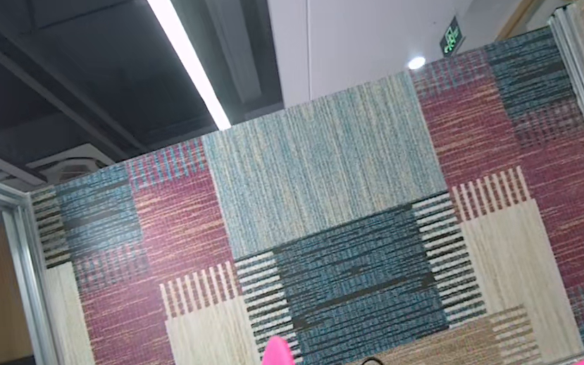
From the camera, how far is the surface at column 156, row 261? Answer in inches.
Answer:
32.6
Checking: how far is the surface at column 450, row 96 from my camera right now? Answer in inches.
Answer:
34.3
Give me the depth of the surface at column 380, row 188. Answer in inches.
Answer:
33.1
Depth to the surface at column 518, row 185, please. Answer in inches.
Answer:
32.9
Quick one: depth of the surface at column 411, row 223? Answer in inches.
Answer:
32.6
